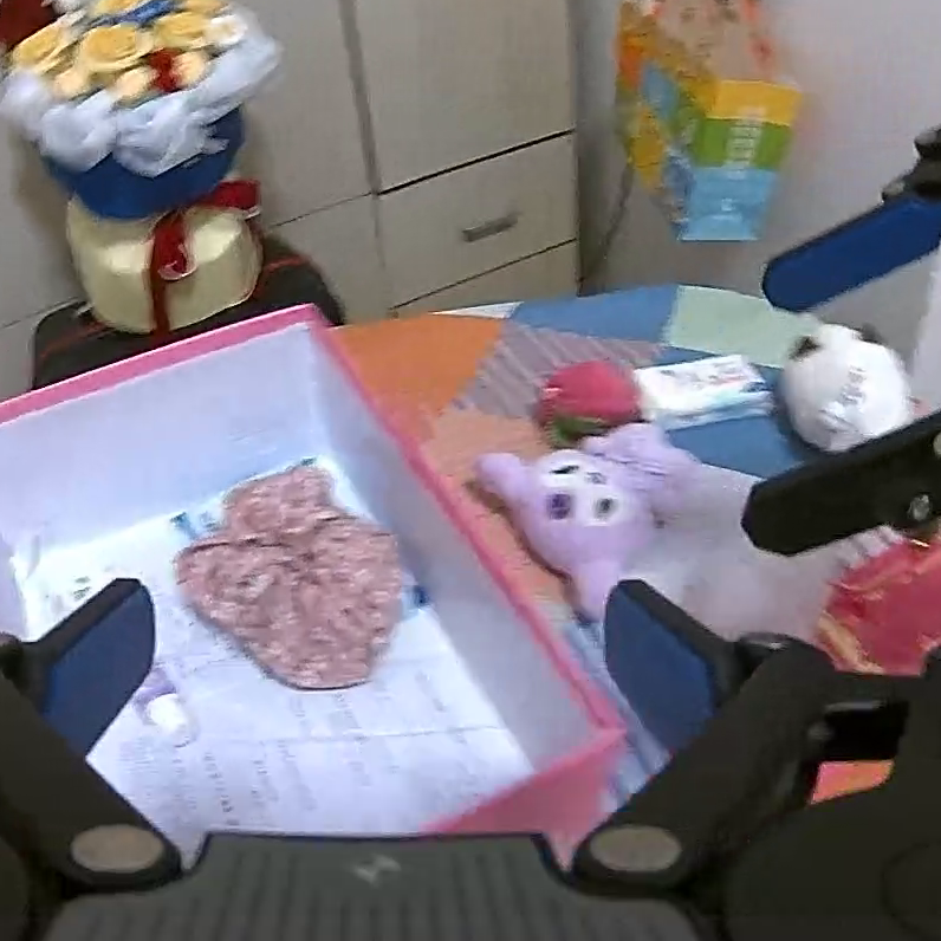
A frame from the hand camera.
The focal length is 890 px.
In a depth visualization where nearer surfaces are drawn brighter, which would appear brighter, the flower bouquet or the purple plush toy?
Answer:
the purple plush toy
Would the flower bouquet need a longer hook than the purple plush toy to pull it in to the camera?
Answer:
yes
Would the test x > width / 2 evaluate to true for the white plush?
Answer:
yes
If a bug swapped left and right in a detector, which object would it wrongly call the right one, the purple plush toy or the flower bouquet?
Answer:
the flower bouquet
Which side of centre would the flower bouquet appear on in a copy of this photo wrongly mirrored left-to-right once, right or left?
Answer:
right
If I exchange the positions of the white plush and the purple plush toy, which way does the white plush travel in this photo, left or right?
Answer:
left
